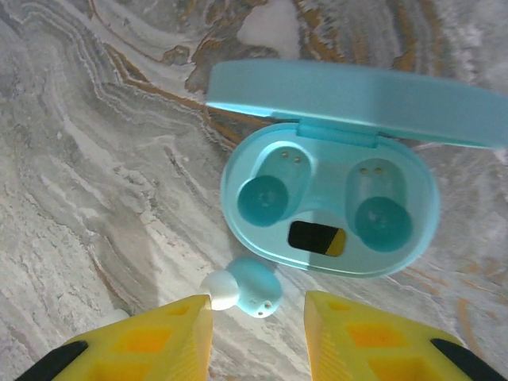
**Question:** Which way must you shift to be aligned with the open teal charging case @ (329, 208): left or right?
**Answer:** Going by the photo, right.

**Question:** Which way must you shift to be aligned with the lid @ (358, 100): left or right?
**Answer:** Going by the photo, right.

